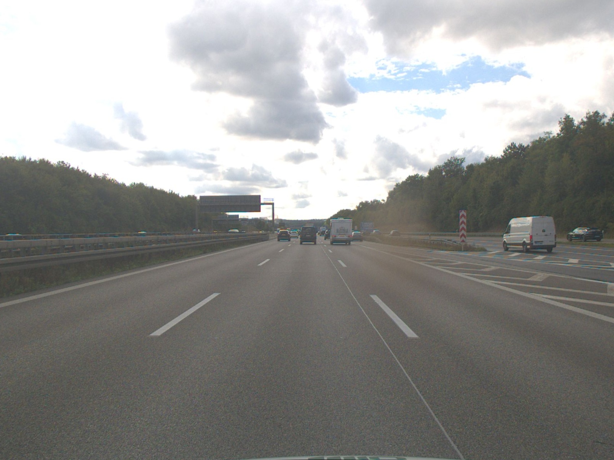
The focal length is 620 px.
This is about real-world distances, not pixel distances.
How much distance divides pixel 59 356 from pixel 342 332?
3.91 metres

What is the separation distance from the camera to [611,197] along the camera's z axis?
2974 inches

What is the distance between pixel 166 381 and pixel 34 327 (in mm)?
4396

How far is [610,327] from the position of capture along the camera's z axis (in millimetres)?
9766

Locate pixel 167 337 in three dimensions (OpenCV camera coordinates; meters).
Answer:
(-1.97, 1.46, 8.85)

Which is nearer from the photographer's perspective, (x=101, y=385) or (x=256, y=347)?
(x=101, y=385)

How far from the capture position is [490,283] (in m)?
18.0

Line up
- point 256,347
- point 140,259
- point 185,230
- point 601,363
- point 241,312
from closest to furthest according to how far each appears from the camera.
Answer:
point 601,363 → point 256,347 → point 241,312 → point 140,259 → point 185,230

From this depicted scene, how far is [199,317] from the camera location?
10856mm

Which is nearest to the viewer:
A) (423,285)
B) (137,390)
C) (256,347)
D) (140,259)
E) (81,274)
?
(137,390)

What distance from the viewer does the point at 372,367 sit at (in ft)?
22.6

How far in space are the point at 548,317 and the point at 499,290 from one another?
194 inches

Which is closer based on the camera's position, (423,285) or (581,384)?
(581,384)

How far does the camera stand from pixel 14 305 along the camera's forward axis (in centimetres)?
1247

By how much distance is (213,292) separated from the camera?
49.7 feet

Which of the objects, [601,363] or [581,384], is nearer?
[581,384]

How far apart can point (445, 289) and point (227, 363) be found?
399 inches

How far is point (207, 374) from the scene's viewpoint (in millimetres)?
6632

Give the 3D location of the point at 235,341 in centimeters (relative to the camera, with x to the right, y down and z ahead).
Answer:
(-98, 146, 858)

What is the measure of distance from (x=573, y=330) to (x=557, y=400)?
14.4ft

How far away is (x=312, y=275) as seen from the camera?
20564mm

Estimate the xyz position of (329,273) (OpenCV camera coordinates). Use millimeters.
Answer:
(787, 1450, 21612)

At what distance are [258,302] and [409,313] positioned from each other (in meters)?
3.42
